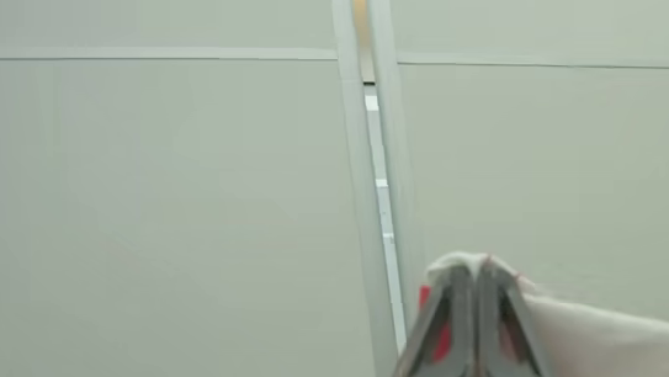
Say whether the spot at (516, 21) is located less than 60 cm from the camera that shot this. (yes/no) No
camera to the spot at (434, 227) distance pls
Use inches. Close to 33.3 in.
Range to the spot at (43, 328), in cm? The camera is 75.6 cm from the spot at (43, 328).
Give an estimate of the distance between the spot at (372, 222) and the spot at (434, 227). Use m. 0.088 m or so.
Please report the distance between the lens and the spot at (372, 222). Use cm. About 83.7 cm.
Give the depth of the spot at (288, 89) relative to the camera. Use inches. Close to 35.0 in.
